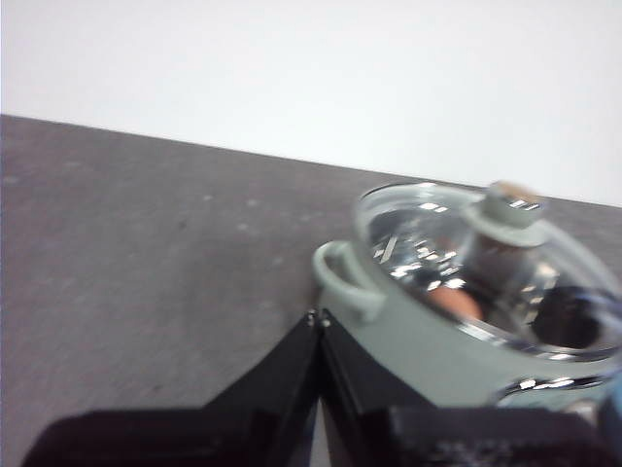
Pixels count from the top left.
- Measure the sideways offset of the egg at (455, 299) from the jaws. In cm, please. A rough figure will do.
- I'd say 12 cm right.
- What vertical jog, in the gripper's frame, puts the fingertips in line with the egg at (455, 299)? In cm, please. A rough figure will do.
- Move 12 cm down.
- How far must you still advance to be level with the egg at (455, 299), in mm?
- Around 236 mm to go.
